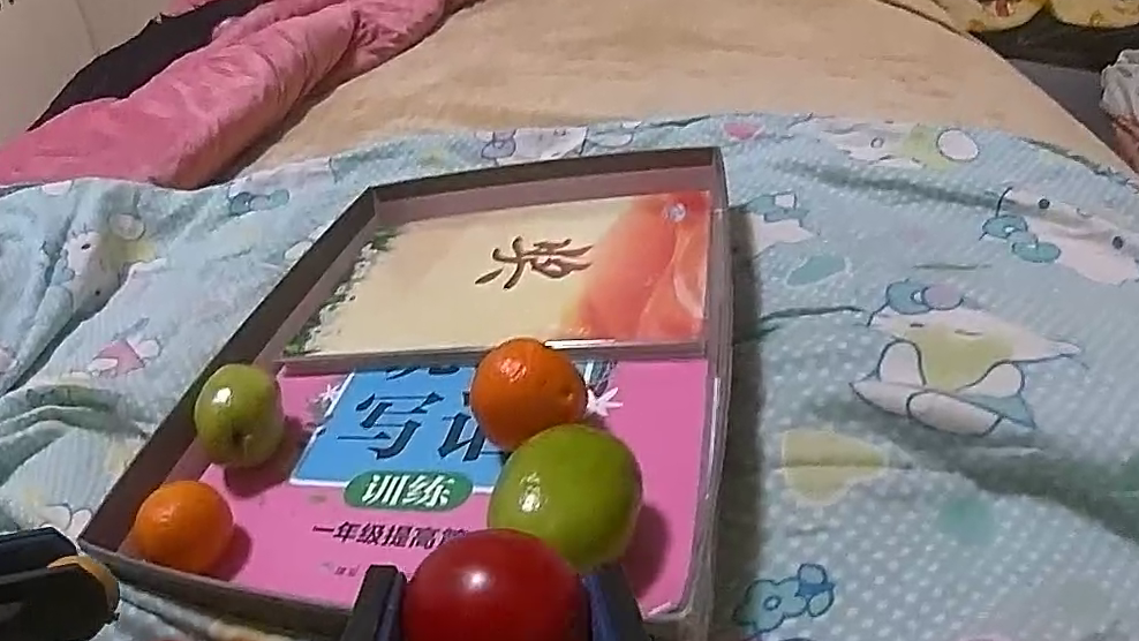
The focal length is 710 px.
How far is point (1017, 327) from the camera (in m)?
0.217
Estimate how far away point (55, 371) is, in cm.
41.7
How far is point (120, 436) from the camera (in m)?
0.344
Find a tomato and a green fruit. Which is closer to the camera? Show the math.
Tomato: at (497, 617), depth: about 10.2 cm
Green fruit: at (567, 488), depth: about 18.9 cm
Compare the depths: 10.2 < 18.9
Closer to the camera: tomato
